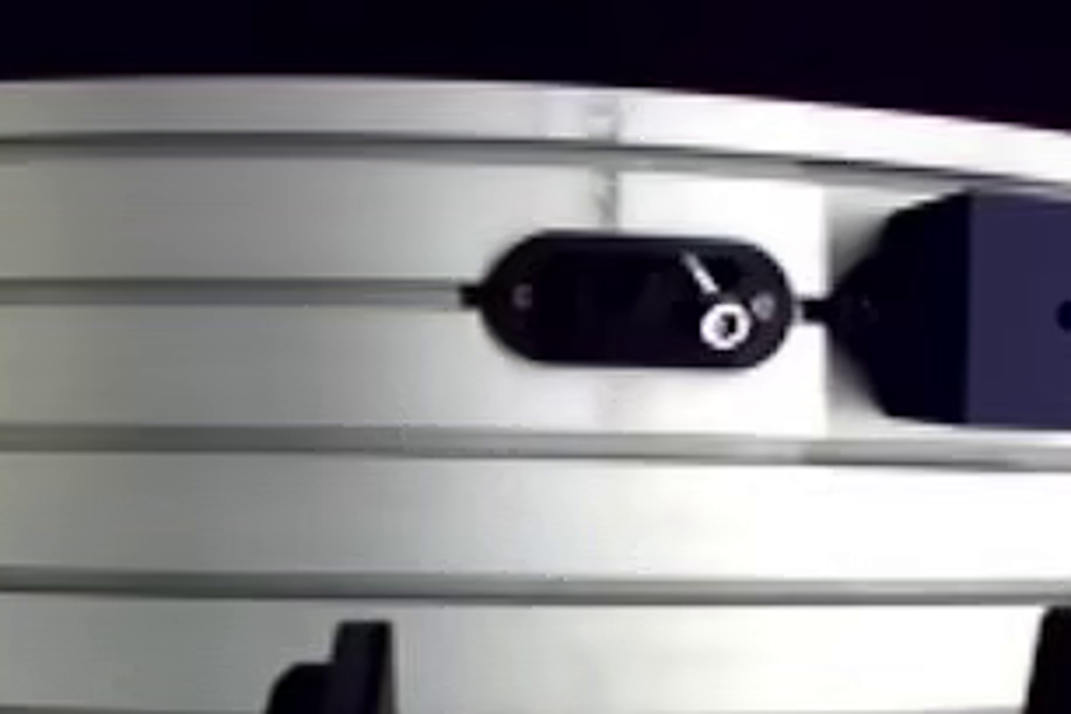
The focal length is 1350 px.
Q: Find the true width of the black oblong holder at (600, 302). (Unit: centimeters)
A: 4.4 cm wide.
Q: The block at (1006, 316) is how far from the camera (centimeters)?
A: The camera is 39.7 cm from the block at (1006, 316).
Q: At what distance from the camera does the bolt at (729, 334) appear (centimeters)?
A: I'd say 44.9 cm.
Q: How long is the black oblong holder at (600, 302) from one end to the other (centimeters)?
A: It's about 11.7 cm long.
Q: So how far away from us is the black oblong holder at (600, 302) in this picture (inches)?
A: 17.5 in or so.
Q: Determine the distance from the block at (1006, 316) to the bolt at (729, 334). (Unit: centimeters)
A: My estimate is 9.6 cm.
